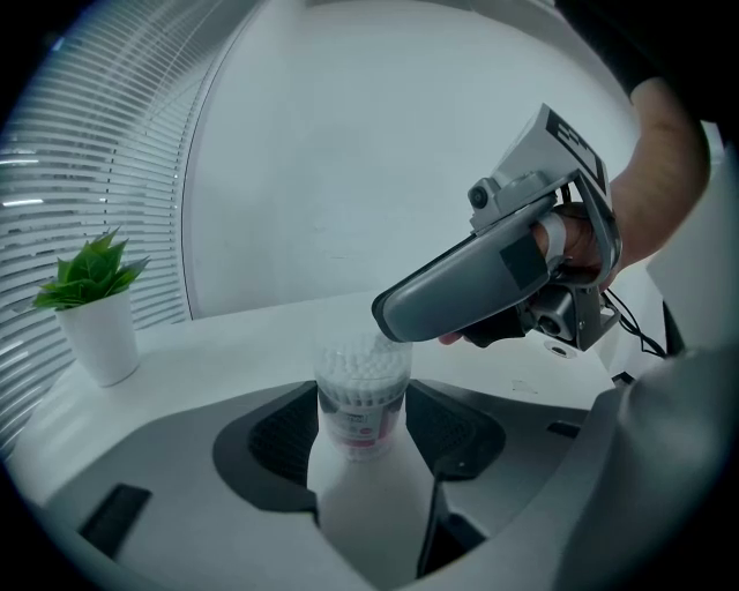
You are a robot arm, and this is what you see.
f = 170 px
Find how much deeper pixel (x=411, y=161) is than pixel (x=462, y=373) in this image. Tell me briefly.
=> Seen from the camera, pixel (x=411, y=161) lies further off than pixel (x=462, y=373) by about 36.1 centimetres.
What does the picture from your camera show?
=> A gripper holds a clear container of cotton swabs over a white table while a hand-held gripper device reaches toward it, with a potted plant by window blinds on the left.
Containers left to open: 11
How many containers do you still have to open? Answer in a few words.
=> 11 containers
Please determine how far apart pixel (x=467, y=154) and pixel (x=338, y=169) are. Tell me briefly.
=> The Euclidean distance from pixel (x=467, y=154) to pixel (x=338, y=169) measures 51.6 centimetres.
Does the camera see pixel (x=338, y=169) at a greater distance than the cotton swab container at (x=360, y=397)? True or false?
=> true
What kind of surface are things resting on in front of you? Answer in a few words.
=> A white tabletop
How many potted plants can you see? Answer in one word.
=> One
